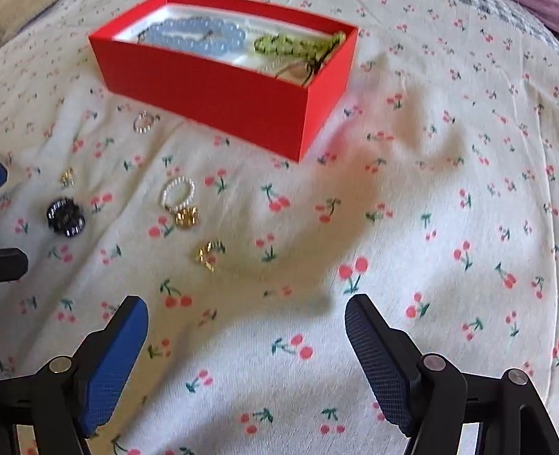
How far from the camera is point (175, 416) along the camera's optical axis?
0.11m

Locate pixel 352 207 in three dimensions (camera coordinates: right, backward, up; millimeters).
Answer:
(38, -162, 10)

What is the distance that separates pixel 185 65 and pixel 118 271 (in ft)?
0.40

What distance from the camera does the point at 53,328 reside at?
130mm

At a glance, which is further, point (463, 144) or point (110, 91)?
point (110, 91)

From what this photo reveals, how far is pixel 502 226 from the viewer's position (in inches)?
6.54

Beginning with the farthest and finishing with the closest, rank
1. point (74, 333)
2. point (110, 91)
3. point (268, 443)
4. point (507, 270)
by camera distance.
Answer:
1. point (110, 91)
2. point (507, 270)
3. point (74, 333)
4. point (268, 443)

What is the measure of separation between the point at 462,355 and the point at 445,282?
0.132 ft

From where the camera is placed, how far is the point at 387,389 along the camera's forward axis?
7.9 cm

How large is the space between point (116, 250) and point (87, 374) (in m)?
0.10

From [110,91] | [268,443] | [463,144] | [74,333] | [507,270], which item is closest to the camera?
[268,443]

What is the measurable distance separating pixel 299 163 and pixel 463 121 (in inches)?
5.54

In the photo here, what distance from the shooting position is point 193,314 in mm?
144

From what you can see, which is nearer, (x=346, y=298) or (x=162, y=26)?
(x=346, y=298)

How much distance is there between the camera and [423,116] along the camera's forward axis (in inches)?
7.92

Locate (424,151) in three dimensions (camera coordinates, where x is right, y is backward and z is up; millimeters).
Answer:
(94, -185, 47)

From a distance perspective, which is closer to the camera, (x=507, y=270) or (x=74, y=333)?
(x=74, y=333)

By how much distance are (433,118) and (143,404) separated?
9.59 inches

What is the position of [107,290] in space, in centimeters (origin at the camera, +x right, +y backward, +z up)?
(-8.9, -14.6, -3.4)

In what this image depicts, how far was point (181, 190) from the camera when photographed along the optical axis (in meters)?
0.18

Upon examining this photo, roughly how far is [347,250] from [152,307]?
0.323 feet

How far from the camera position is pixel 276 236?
16.1 centimetres

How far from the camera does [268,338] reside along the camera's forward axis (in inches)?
5.13
